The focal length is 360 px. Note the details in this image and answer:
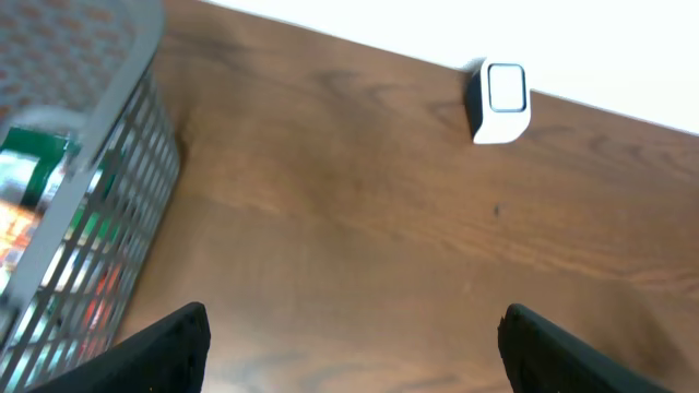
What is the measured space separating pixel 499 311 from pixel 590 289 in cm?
17.2

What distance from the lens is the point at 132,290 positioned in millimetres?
446

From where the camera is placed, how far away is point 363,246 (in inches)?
21.07

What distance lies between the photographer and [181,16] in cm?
60.6

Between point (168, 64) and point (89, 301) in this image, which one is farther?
point (168, 64)

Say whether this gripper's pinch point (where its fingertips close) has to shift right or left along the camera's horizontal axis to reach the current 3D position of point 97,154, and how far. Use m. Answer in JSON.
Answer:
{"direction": "left", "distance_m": 0.168}

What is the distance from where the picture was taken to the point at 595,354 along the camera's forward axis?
6.7 centimetres

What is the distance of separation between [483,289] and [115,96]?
521 millimetres

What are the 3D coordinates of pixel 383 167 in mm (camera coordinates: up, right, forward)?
(48, 52, 583)

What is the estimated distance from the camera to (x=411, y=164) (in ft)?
1.95

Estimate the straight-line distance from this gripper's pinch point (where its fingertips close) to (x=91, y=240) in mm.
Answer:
286

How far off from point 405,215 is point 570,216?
0.30 m

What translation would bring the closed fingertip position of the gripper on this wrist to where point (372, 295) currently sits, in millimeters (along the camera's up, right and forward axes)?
(-109, 31, 420)

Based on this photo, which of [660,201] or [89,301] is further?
[660,201]

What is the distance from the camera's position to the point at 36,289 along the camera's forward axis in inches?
8.15

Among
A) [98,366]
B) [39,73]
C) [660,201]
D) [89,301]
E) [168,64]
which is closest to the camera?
[98,366]

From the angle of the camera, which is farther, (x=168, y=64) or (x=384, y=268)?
(x=168, y=64)

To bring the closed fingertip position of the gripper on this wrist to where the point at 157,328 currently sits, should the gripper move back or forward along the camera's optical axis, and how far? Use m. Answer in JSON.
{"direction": "back", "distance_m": 0.020}

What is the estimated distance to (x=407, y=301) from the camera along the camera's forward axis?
52.1cm

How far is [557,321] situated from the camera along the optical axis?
0.55 metres

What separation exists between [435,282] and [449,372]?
4.98 inches

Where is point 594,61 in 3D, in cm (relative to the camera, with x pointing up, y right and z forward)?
(23.3, 41.6, 60.3)

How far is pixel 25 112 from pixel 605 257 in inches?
35.56

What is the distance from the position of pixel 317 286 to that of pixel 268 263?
0.252 feet

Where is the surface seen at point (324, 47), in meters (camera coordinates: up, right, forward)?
(0.270, -0.050, 0.638)

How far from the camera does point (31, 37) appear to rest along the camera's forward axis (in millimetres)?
355

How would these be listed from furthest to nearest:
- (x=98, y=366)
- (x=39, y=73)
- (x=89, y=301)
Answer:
(x=39, y=73) > (x=89, y=301) > (x=98, y=366)
